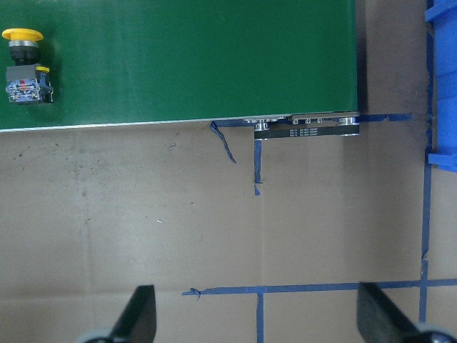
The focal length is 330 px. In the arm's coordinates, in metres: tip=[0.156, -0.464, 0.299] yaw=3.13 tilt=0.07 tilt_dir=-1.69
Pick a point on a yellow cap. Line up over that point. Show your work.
Yellow cap: at (11, 33)
Spot straight below the gripper: (237, 204)
Error right in the picture ≈ -0.247 m
Error up in the picture ≈ 0.207 m
Picture right, in the arm's axes = (cos(yaw), sin(yaw)) = (cos(3.13), sin(3.13)) = (-1.000, 0.012)
Picture up, in the arm's axes = (-sin(yaw), cos(yaw)) = (-0.012, -1.000)
Move = error right × picture right + error up × picture up = -0.247 × (-1.000, 0.012) + 0.207 × (-0.012, -1.000) = (0.245, -0.210) m
Goal = tip + move = (0.156, -0.464) + (0.245, -0.210) = (0.401, -0.674) m
Distance to move = √(0.245² + (-0.210)²) = 0.323 m
Lined up before moving (within 0.02 m)? 0.323 ≥ 0.02, so no
